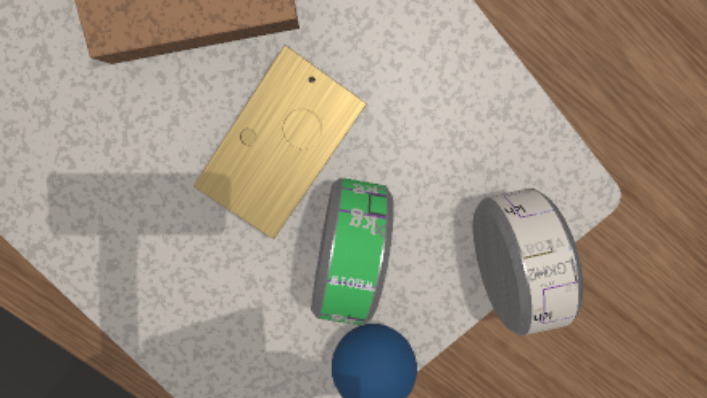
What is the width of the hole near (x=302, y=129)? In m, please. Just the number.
0.024
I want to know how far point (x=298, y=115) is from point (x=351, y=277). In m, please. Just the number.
0.108
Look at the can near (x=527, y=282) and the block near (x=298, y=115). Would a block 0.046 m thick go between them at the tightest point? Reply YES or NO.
YES
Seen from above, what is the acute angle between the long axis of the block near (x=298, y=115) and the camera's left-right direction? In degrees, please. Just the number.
55
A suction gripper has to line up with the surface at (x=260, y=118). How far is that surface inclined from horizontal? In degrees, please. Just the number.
0
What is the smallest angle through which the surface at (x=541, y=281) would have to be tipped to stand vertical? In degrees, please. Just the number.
87
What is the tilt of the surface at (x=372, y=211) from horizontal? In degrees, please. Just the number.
47
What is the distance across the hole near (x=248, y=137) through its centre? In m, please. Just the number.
0.010
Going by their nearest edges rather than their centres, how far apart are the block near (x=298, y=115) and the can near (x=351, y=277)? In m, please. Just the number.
0.010
